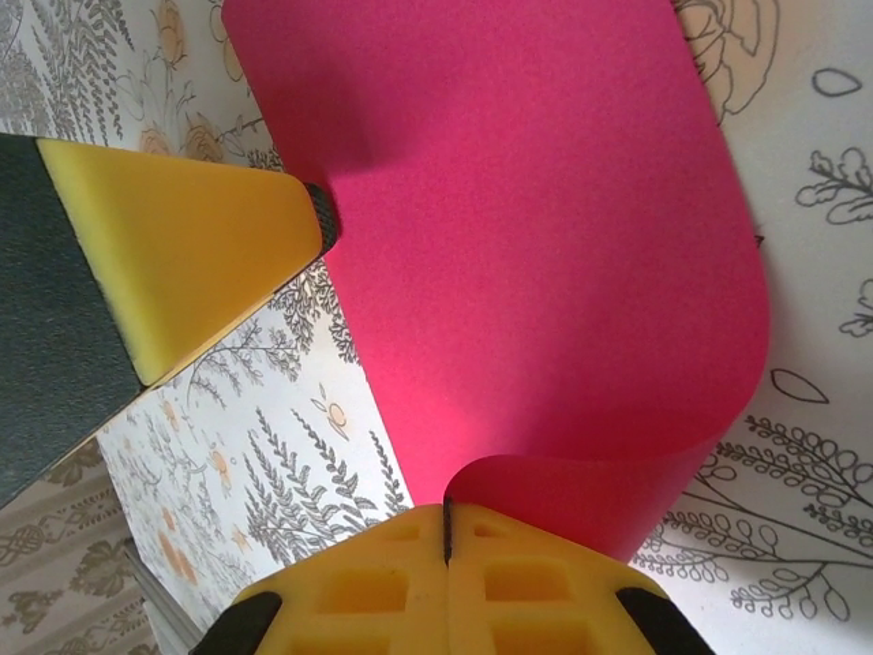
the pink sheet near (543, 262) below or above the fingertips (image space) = above
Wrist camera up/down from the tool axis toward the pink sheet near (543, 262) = up
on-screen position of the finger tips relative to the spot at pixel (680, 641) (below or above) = above
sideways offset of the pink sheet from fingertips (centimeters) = right by 1.6
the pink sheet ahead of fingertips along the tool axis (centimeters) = 1.7
